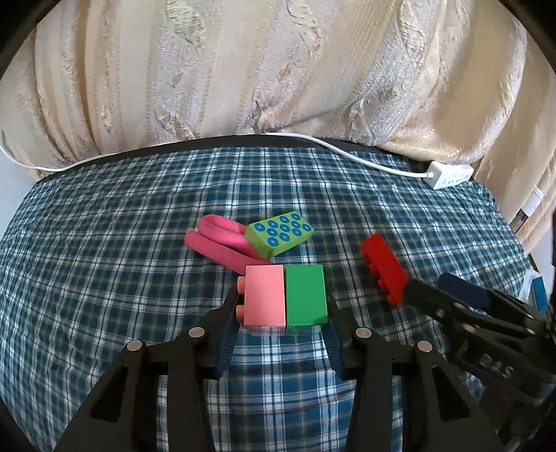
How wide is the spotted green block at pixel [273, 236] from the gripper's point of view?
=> around 3.2 cm
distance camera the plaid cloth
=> around 16.6 cm
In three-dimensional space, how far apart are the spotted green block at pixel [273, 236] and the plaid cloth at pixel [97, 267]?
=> around 19.3 cm
